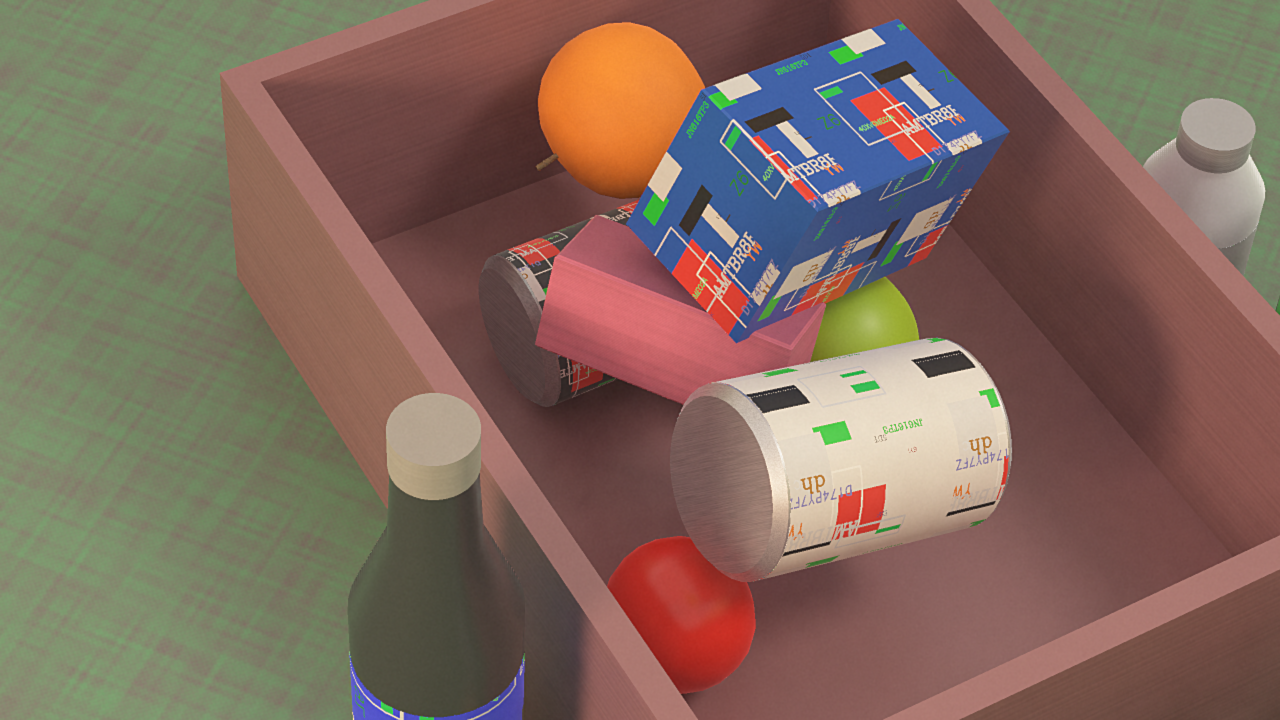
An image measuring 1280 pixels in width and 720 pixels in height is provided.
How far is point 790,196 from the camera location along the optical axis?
112.0 centimetres

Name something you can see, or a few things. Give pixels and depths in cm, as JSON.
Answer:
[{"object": "can", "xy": [839, 457], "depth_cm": 111.1}, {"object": "block", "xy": [652, 320], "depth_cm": 117.8}]

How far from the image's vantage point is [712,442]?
1.127 metres

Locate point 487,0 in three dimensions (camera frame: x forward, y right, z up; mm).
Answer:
(1269, -63, 148)

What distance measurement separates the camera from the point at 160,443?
4.143 ft

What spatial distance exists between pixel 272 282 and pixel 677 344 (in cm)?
19.5

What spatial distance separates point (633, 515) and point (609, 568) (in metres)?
0.029

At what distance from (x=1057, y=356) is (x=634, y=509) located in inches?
7.86

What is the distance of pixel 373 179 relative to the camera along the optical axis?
1.308 meters

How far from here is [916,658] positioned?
3.949ft

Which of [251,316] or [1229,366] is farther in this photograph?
[251,316]

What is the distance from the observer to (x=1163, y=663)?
109.6 centimetres

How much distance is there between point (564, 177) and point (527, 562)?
0.304 metres

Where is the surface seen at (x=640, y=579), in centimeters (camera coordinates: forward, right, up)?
(115.5, 0.0, -8.2)

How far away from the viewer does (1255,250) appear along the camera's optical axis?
1359 millimetres

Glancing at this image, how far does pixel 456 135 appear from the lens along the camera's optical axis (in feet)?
4.316

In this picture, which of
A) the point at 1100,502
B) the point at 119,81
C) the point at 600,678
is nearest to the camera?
the point at 600,678
